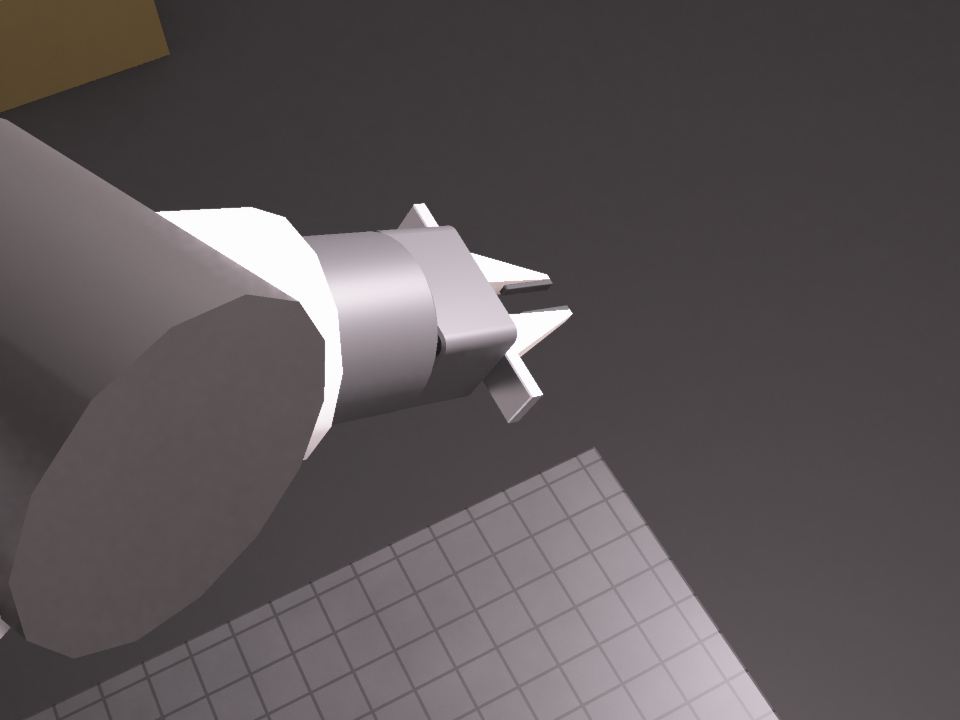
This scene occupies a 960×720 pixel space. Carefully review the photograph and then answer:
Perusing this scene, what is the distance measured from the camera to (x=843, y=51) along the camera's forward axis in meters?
2.004

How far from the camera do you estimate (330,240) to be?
36.0cm

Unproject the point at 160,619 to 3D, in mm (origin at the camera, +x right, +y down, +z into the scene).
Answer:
(-85, 69, 313)

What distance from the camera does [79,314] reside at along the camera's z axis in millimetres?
256

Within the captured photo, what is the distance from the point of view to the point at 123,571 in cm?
28.6

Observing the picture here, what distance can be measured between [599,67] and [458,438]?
2.522ft

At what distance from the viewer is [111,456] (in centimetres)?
25.8

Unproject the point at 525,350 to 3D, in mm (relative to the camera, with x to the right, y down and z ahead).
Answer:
(16, -3, 418)

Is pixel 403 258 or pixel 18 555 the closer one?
pixel 18 555

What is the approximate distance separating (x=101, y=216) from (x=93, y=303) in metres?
0.034

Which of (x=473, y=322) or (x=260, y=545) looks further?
(x=260, y=545)

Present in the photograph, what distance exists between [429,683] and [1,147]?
0.436m

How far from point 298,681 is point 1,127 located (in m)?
0.418

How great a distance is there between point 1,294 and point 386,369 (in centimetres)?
12.4

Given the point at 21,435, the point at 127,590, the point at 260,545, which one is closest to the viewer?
the point at 21,435

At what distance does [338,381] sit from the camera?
13.01 inches

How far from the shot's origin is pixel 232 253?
316mm

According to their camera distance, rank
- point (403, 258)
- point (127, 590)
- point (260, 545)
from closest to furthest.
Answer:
point (127, 590) → point (403, 258) → point (260, 545)

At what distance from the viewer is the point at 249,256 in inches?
12.51

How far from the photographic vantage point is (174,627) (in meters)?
1.429

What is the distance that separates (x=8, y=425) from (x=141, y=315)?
0.036 metres

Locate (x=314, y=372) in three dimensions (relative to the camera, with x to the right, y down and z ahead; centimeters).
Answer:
(-4.4, 0.3, 31.6)

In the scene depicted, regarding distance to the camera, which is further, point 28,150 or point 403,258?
point 403,258
